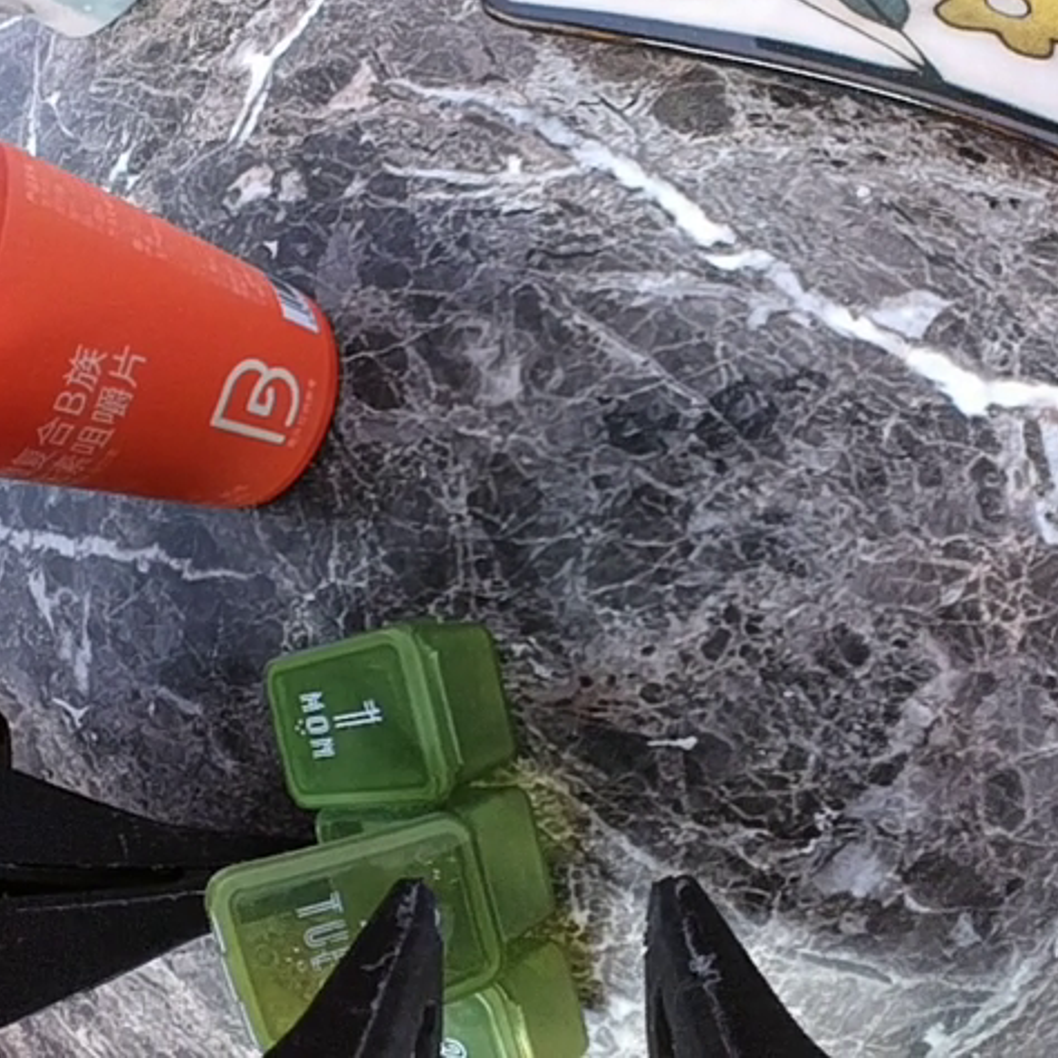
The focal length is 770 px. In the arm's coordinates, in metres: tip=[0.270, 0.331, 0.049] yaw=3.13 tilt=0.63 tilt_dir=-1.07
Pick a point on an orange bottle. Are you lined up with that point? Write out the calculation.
Orange bottle: at (43, 333)
Where the gripper would land if lowered straight down: (618, 833)
Error right in the picture ≈ -0.060 m
Error up in the picture ≈ 0.078 m
Picture right, in the arm's axes = (cos(yaw), sin(yaw)) = (cos(3.13), sin(3.13)) = (-1.000, 0.012)
Picture up, in the arm's axes = (-sin(yaw), cos(yaw)) = (-0.012, -1.000)
Move = error right * picture right + error up * picture up = -0.060 * (-1.000, 0.012) + 0.078 * (-0.012, -1.000) = (0.059, -0.079) m
Target = tip + move = (0.270, 0.331) + (0.059, -0.079) = (0.329, 0.252) m
Length of the move = sqrt(0.059^2 + (-0.079)^2) = 0.099 m
Lined up (within 0.02 m)? 0.099 >= 0.02, so no
